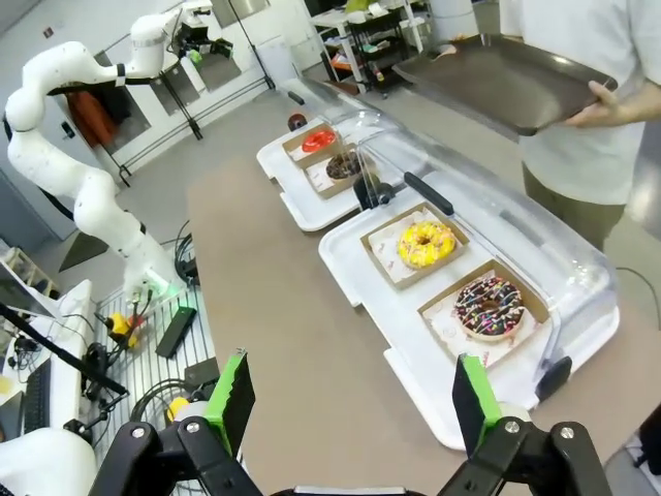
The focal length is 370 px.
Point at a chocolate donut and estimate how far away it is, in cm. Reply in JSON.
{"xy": [490, 307], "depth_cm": 47.2}
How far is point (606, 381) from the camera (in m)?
0.370
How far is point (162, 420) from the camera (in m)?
0.741
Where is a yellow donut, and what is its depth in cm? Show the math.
Pixel: (428, 242)
Edges: (400, 256), (450, 229)
Size in the image = √((450 − 400)² + (256 − 229)²) = 57 px
Actual size ≈ 9.4 cm
Distance = focal length × actual size ÷ size in the image = 370 × 9.4 ÷ 57 = 61.0 cm
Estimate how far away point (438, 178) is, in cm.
46.2
